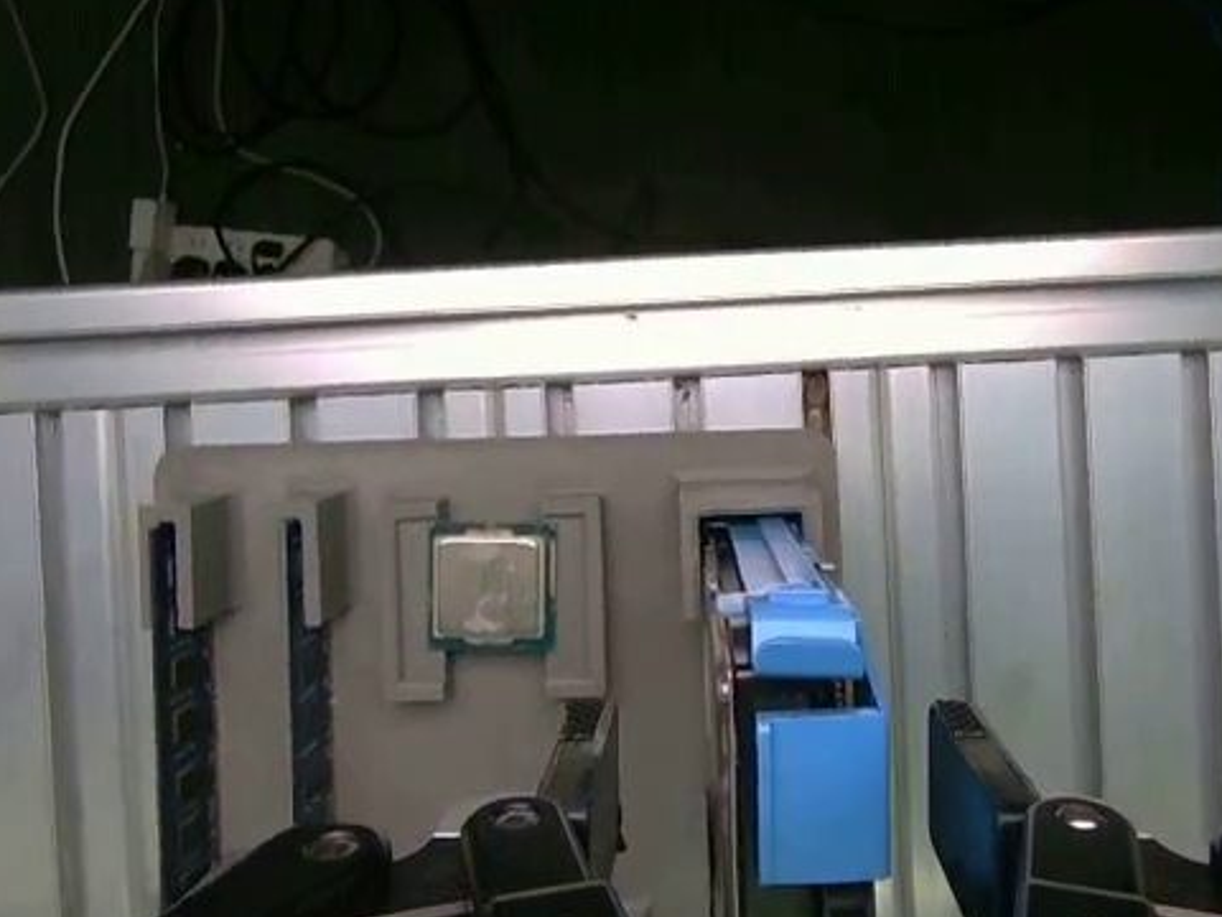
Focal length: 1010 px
Could you tell me whether the processor chip at (x=495, y=589) would fit into a gap 0.08 metres wide? Write 1 for yes and 0 for no.
=> 1
the depth at the ribbed aluminium table at (x=1179, y=492) (m)?
=> 0.315 metres.
What's the distance to the grey fixture tray at (x=647, y=492) from the camera position (m)?
=> 0.306 metres.
